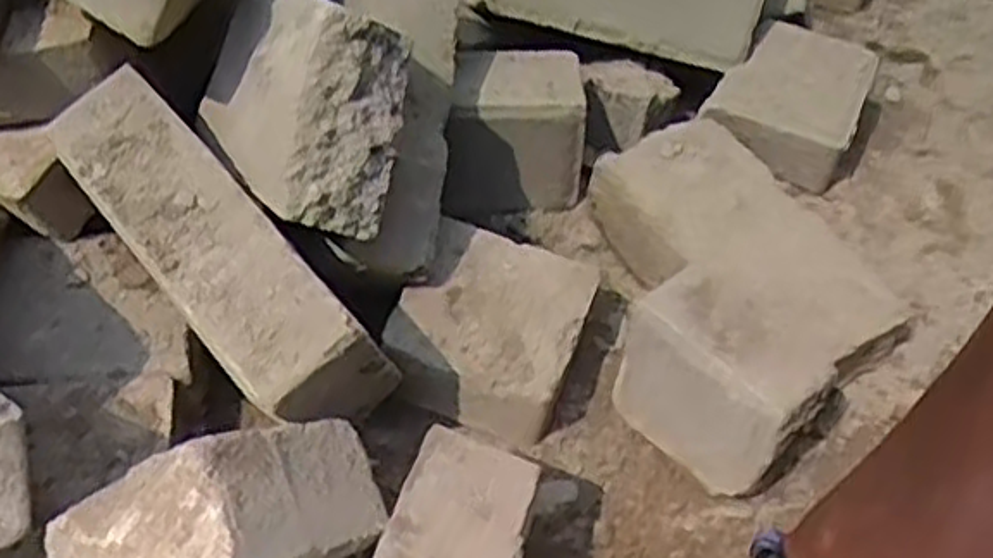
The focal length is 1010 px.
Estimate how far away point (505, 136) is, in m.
0.668
